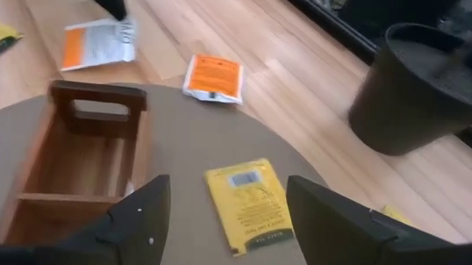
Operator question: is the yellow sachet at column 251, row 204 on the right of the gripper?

Yes.

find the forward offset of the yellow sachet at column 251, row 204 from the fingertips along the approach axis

Close to 4.2 inches.

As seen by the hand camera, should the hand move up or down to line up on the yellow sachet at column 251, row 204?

Move down in the image.

